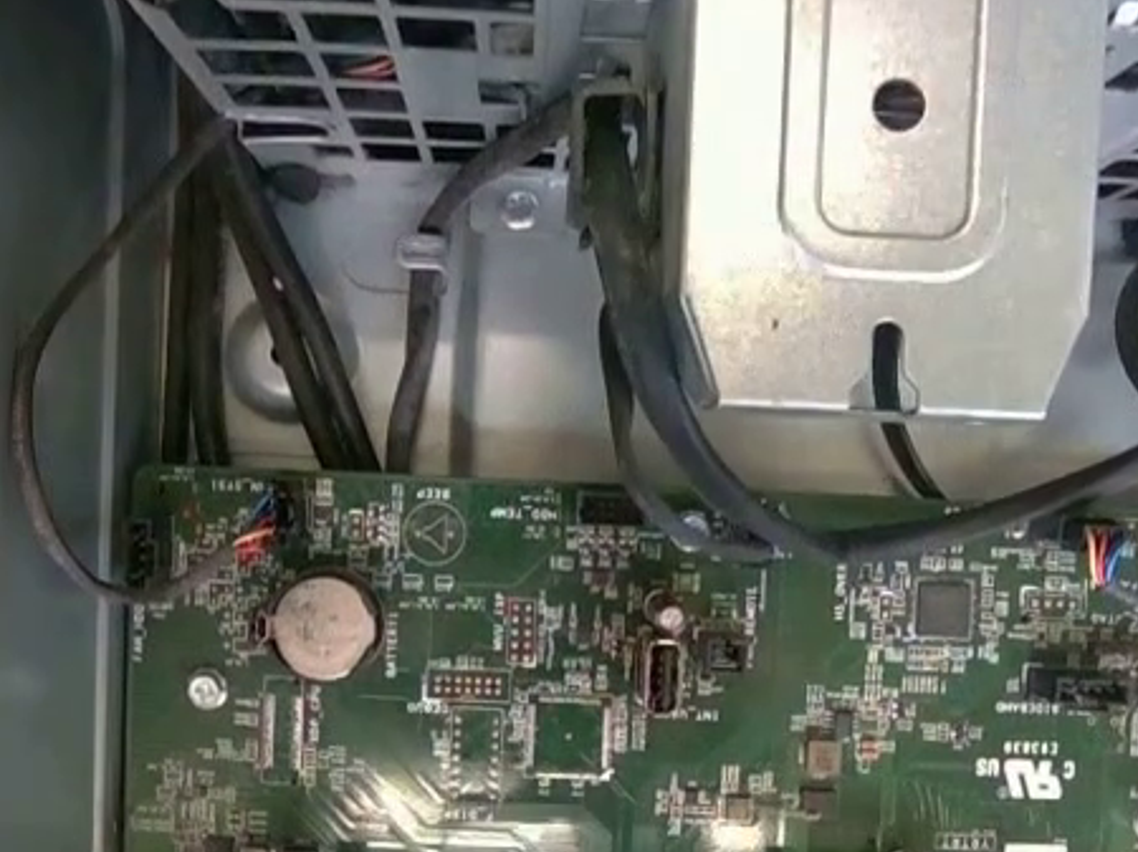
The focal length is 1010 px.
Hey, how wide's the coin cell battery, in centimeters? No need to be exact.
approximately 2 centimetres

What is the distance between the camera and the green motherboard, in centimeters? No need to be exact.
approximately 20 centimetres

